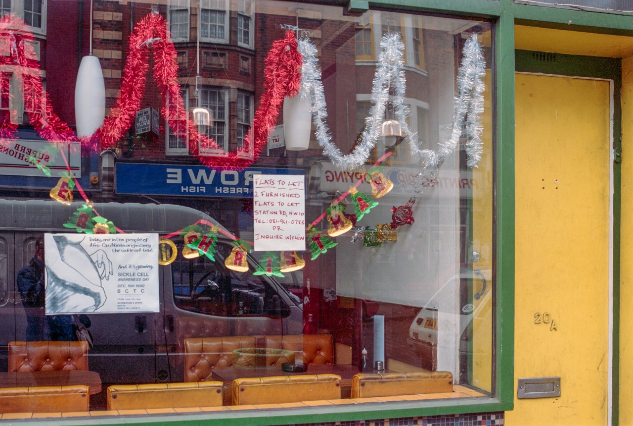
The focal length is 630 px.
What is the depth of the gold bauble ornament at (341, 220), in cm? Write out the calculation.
Endpoints: (337, 203), (337, 236)
Actual size ~ 27.4 cm
Apparent size = 236 - 203 = 33 px
Distance = focal length * actual size / apparent size = 630 * 27.4 / 33 = 523.1 cm
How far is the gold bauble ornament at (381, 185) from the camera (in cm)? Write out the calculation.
Endpoints: (378, 172), (378, 198)
Actual size ~ 21.5 cm
Apparent size = 198 - 172 = 26 px
Distance = focal length * actual size / apparent size = 630 * 21.5 / 26 = 521.0 cm
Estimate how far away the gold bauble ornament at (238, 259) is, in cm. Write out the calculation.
Endpoints: (238, 246), (238, 272)
Actual size ~ 21.5 cm
Apparent size = 272 - 246 = 26 px
Distance = focal length * actual size / apparent size = 630 * 21.5 / 26 = 521.0 cm
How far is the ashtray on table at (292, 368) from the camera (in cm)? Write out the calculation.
Endpoints: (281, 367), (307, 367)
Actual size ~ 20.7 cm
Apparent size = 307 - 281 = 26 px
Distance = focal length * actual size / apparent size = 630 * 20.7 / 26 = 501.6 cm
